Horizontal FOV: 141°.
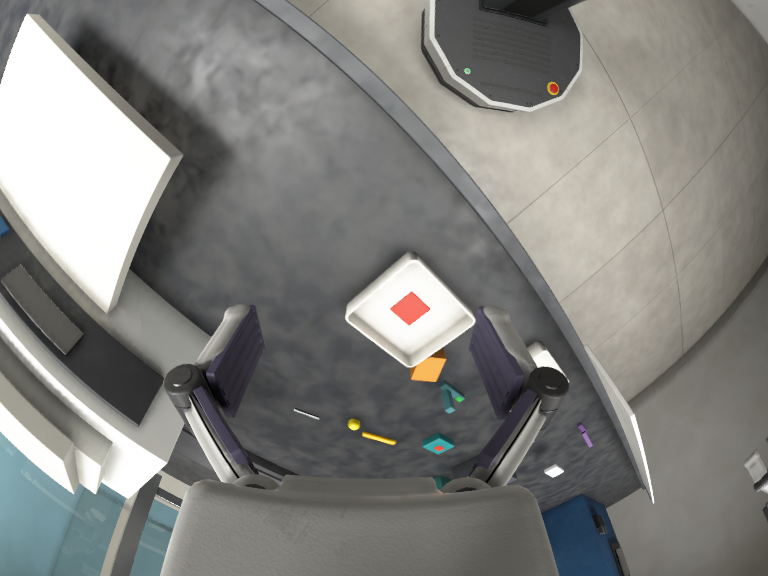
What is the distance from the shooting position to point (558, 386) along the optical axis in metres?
0.085

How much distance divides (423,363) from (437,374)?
3.4 centimetres

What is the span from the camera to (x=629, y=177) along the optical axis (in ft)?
3.791

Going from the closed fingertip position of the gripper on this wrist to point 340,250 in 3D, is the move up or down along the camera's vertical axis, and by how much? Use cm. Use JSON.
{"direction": "up", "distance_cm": 6.3}

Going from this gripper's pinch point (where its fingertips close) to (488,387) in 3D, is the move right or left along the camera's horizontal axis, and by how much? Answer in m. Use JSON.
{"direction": "right", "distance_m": 0.049}

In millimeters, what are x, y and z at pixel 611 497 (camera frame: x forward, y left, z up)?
(1148, -1299, -1196)

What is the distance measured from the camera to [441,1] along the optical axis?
645 millimetres

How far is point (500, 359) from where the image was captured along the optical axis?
10.4cm

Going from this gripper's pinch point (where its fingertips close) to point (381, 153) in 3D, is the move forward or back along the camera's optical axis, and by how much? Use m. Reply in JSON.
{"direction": "forward", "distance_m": 0.179}

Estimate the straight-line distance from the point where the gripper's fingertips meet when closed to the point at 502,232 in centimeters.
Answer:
26.2

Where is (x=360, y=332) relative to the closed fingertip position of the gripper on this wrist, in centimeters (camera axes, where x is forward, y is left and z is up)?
(30.1, 2.5, -4.5)

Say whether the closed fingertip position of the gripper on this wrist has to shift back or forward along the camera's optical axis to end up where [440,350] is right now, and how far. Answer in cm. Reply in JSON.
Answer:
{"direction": "forward", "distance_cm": 31.3}

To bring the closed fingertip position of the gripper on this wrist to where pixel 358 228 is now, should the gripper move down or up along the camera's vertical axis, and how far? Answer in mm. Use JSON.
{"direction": "up", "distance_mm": 87}

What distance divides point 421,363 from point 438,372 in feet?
0.112

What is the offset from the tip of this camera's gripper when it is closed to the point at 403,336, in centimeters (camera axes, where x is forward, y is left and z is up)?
(30.3, -3.6, -5.1)

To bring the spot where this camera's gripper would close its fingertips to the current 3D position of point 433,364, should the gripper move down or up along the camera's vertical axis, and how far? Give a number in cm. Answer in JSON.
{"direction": "down", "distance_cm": 9.3}

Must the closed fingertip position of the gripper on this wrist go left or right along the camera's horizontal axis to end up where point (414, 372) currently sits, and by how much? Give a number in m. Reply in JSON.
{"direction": "right", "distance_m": 0.053}

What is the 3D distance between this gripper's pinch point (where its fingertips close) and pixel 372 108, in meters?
0.257

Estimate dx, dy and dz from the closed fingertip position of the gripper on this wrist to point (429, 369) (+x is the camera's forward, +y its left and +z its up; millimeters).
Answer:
(308, -75, -102)

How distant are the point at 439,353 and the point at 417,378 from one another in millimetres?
52
